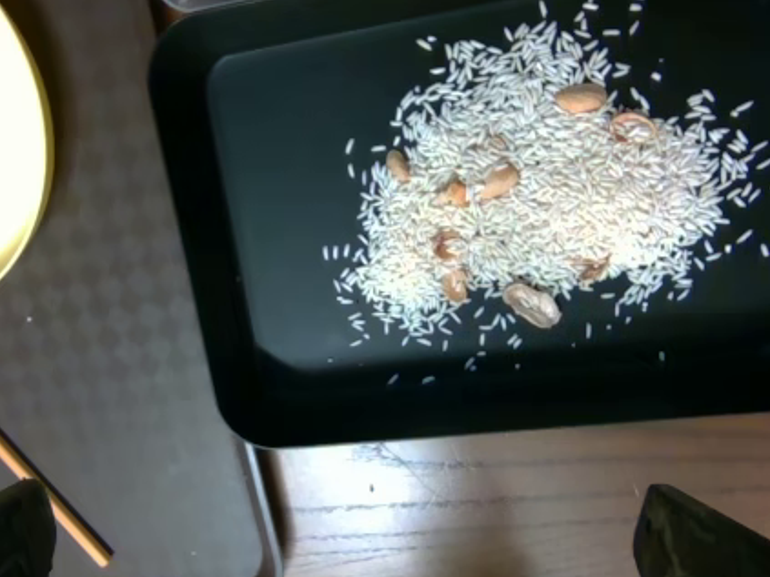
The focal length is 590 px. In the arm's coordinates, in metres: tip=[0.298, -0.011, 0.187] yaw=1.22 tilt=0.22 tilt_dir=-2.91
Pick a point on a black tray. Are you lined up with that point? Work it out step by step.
Black tray: pixel (283, 75)
Where the gripper would land: (389, 293)
Offset right in the picture ≈ -0.050 m
Offset up in the picture ≈ 0.099 m
Picture right, in the arm's axes = (cos(yaw), sin(yaw)) = (cos(1.22), sin(1.22)) = (0.344, 0.939)
Picture up, in the arm's axes = (-sin(yaw), cos(yaw)) = (-0.939, 0.344)
Move = offset right × picture right + offset up × picture up = -0.050 × (0.344, 0.939) + 0.099 × (-0.939, 0.344) = (-0.110, -0.013) m
Target = tip + move = (0.298, -0.011) + (-0.110, -0.013) = (0.188, -0.024) m
Distance to move = √((-0.110)² + (-0.013)²) = 0.111 m
Lined up (within 0.02 m)? 0.111 ≥ 0.02, so no
